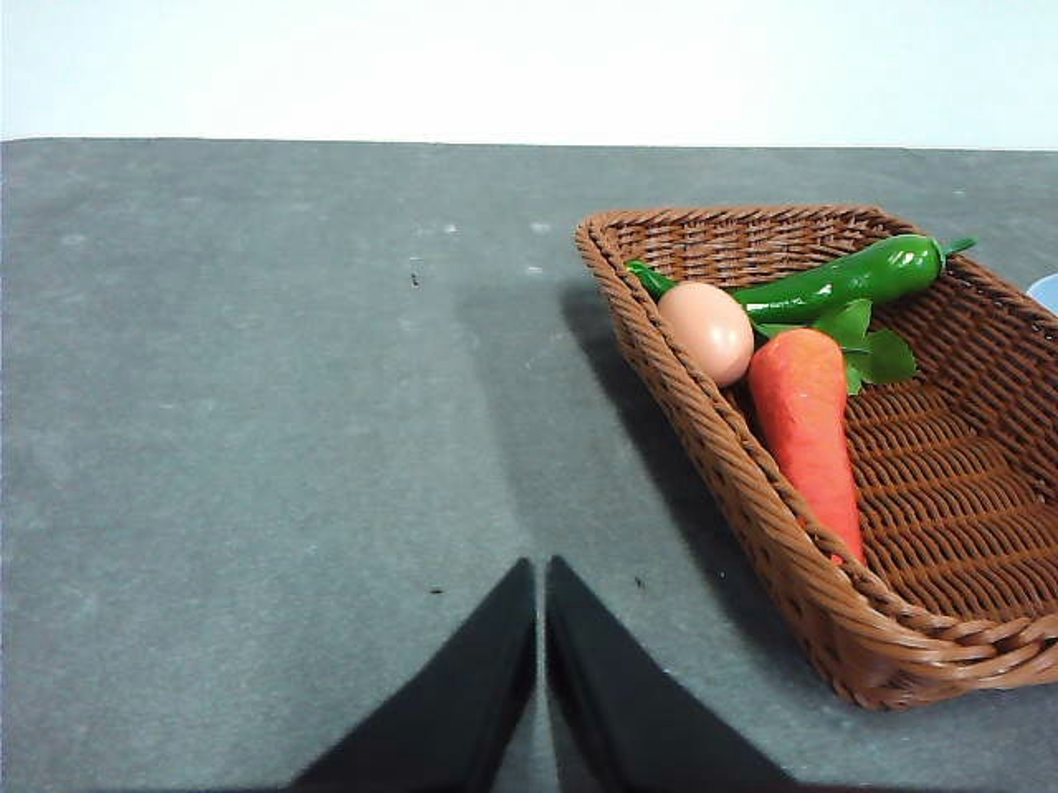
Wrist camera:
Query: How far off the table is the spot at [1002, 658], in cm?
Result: Its height is 6.6 centimetres.
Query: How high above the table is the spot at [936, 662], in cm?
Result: Its height is 6.4 centimetres.
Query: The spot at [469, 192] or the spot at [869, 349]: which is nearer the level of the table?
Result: It's the spot at [469, 192].
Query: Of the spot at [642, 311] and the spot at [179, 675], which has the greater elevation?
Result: It's the spot at [642, 311].
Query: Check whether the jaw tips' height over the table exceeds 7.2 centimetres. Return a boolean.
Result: true
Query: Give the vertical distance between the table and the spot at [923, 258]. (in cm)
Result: It's 6.7 centimetres up.
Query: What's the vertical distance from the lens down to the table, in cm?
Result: The camera is at 21.6 centimetres.
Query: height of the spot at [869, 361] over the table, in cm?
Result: Its height is 3.1 centimetres.
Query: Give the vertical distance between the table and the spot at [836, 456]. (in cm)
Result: It's 4.2 centimetres up.
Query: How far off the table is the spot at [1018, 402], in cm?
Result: It's 3.3 centimetres up.
